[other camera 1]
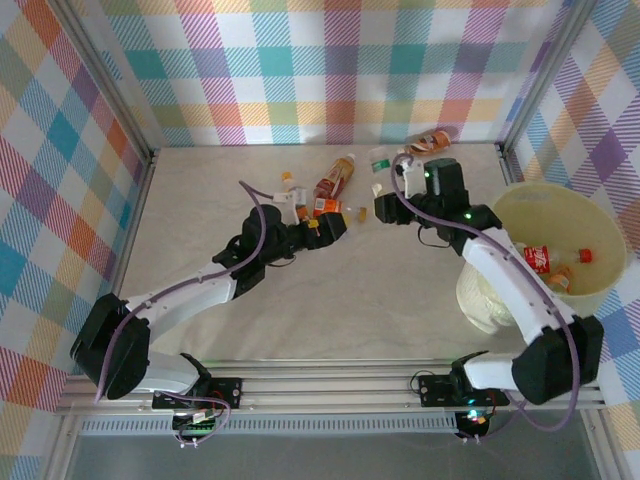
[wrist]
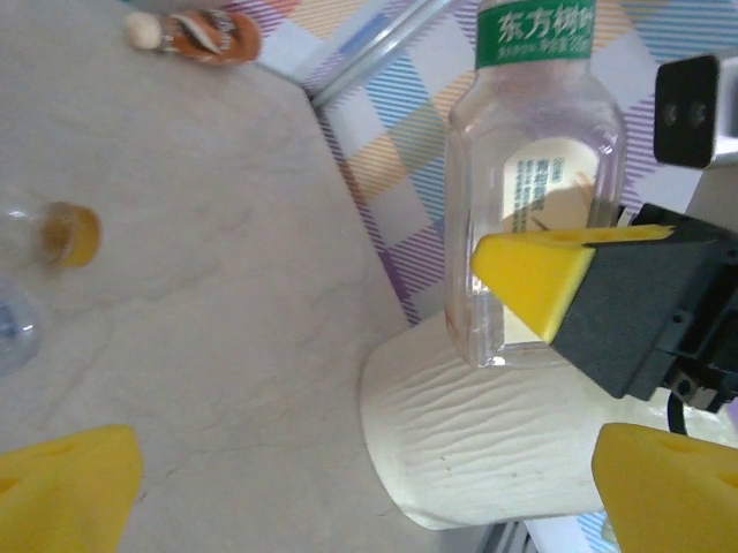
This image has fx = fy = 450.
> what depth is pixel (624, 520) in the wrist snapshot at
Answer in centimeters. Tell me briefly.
Looks like 8.4 cm.
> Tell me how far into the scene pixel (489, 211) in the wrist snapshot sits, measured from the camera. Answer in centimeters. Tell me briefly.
I'd say 16.6 cm.
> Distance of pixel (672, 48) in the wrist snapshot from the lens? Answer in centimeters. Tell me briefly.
Depth: 54.9 cm.
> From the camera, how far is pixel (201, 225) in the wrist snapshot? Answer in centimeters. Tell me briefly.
Pixel (201, 225) in the wrist snapshot sits about 41.9 cm away.
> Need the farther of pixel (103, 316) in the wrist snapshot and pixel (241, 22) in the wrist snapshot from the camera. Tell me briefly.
Pixel (241, 22) in the wrist snapshot.
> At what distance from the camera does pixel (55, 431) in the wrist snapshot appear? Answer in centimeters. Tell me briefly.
25.4 cm.
